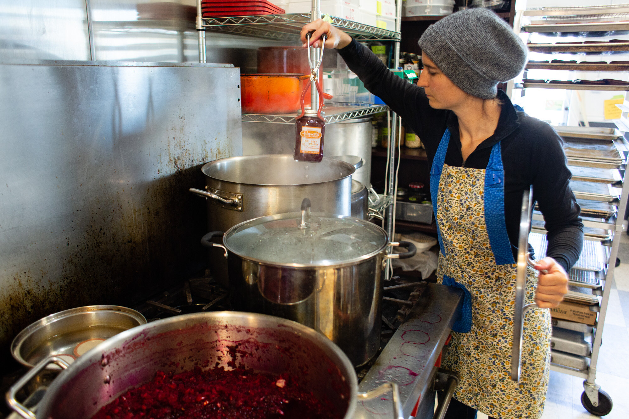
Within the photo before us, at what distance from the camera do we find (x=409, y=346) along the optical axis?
1.03 metres

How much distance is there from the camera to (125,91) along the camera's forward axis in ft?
3.93

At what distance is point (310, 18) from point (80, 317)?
142 centimetres

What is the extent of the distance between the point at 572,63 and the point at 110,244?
2273mm

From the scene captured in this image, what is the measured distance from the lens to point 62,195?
107 cm

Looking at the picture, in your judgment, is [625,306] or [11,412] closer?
[11,412]

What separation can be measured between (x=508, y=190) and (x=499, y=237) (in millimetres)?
139

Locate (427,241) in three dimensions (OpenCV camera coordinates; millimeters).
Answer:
(845, 237, 3365)

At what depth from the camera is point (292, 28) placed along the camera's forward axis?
234 centimetres

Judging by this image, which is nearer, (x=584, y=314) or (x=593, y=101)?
(x=584, y=314)

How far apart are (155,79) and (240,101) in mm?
473

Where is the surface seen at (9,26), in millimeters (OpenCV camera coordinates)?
(-773, -464, 1143)

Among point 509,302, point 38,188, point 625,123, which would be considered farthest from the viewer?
point 625,123

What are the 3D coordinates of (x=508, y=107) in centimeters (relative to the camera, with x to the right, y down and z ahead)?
(56, -30, 131)

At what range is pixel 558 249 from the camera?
1.15 meters

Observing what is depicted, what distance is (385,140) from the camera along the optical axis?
3391 millimetres

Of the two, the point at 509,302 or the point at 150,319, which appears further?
the point at 509,302

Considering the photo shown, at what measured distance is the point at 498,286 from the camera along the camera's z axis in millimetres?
1379

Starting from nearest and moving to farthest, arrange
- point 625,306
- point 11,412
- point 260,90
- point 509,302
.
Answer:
1. point 11,412
2. point 509,302
3. point 260,90
4. point 625,306

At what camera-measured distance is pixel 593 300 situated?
7.70 ft

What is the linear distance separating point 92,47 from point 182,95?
34 cm

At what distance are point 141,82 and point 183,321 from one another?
0.74 meters

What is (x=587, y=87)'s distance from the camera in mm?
2242
